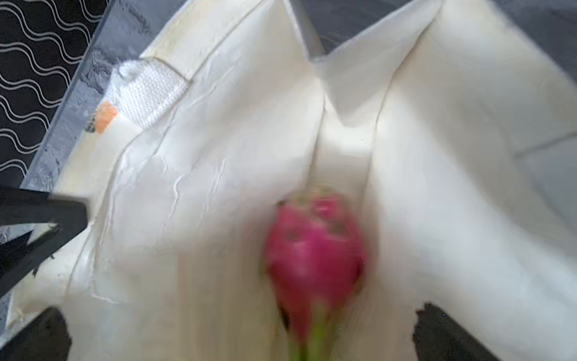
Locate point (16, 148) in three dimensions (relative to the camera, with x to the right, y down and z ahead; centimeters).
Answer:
(-44.8, -4.7, 53.2)

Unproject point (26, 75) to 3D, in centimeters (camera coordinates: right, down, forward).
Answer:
(-41.8, -15.5, 50.3)

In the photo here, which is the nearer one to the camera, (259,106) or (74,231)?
(74,231)

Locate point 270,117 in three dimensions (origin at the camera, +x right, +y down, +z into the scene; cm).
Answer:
(-1.5, -4.7, 27.3)

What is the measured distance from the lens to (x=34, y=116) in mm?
540

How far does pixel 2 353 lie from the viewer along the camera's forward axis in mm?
74

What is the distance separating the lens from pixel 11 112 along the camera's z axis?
0.504m

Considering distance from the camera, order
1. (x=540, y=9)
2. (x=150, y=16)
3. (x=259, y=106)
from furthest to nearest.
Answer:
(x=150, y=16) > (x=540, y=9) > (x=259, y=106)

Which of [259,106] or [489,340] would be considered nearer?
[489,340]

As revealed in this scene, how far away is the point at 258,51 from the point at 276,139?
0.092 meters

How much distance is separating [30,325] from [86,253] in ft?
0.479

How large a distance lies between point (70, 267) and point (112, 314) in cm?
4.1

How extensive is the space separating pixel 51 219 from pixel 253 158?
0.150 metres

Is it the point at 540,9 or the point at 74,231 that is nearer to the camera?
the point at 74,231

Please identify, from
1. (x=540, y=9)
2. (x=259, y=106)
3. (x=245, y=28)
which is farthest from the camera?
(x=540, y=9)

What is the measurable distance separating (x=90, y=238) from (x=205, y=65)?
0.398 ft

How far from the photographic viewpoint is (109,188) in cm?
20.9

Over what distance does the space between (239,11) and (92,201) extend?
0.445 feet

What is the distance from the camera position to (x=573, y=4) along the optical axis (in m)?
0.398

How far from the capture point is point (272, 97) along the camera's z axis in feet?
0.846

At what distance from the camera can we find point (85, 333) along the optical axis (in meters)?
0.214

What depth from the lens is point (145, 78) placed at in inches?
7.12

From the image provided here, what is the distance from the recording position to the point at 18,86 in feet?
1.635
